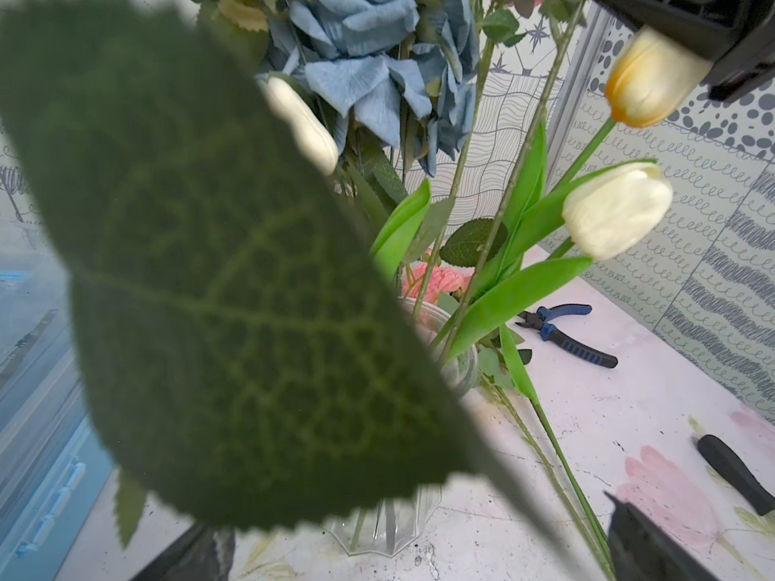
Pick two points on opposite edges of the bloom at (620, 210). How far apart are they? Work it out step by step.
True size: about 3.2 cm
Opposite edges: (599, 175), (638, 240)
Size in pixels = sqrt((638 - 599)^2 + (240 - 175)^2) = 76 px
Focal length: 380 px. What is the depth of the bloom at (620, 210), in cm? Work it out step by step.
Depth = focal length * true size / size in pixels = 380 * 3.2 / 76 = 16.0 cm
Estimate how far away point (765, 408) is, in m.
0.59
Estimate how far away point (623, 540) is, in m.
0.09
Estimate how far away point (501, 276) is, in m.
0.23
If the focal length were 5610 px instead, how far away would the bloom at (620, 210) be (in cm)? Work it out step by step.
Depth = focal length * true size / size in pixels = 5610 * 3.2 / 76 = 236.2 cm
